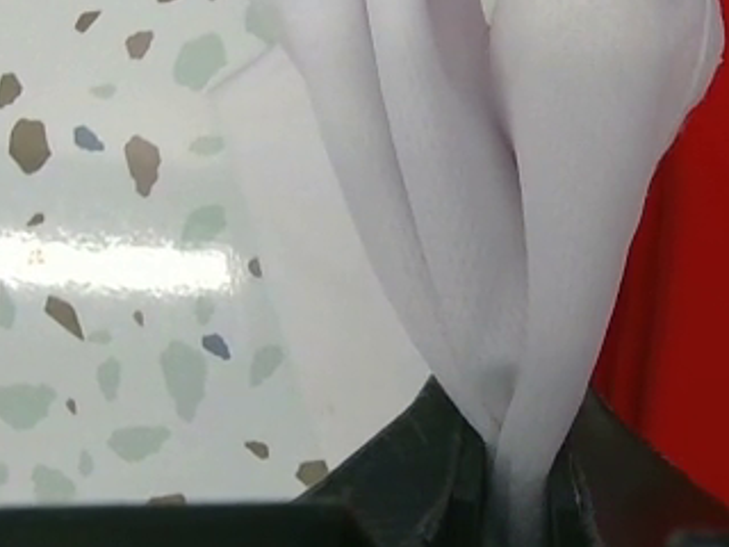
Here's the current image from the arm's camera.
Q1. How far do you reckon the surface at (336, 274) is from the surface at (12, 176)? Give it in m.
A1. 0.125 m

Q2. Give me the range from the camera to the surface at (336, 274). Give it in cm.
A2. 29.3 cm

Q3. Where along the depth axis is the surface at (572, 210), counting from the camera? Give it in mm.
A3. 103 mm

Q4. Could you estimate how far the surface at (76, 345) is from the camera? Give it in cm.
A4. 33.2 cm

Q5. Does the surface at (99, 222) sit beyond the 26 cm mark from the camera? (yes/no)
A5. yes

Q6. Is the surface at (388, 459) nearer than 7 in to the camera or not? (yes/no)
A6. yes

